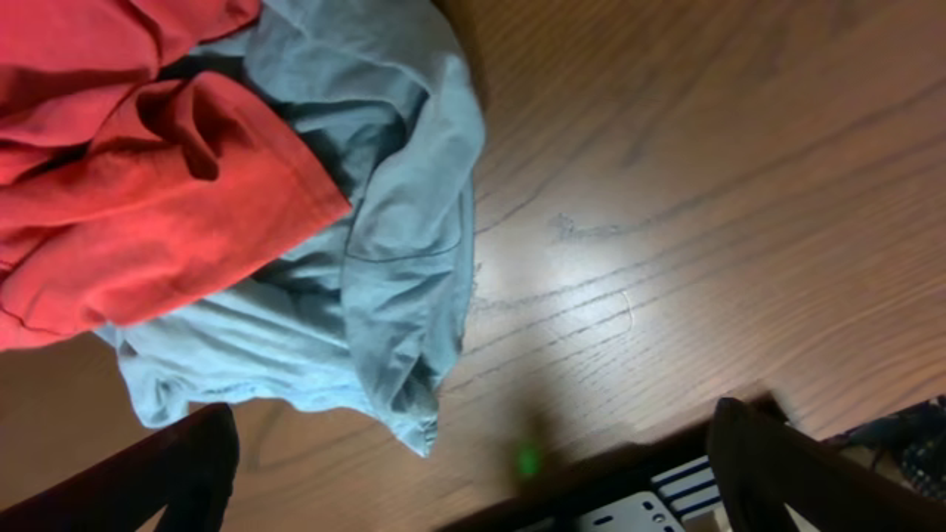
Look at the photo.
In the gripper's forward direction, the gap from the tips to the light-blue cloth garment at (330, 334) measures 17.0 cm.
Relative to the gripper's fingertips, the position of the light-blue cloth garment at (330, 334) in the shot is higher.
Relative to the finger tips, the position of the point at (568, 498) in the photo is lower.
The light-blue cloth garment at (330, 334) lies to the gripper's left.
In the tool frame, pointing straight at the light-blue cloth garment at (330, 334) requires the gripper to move down.
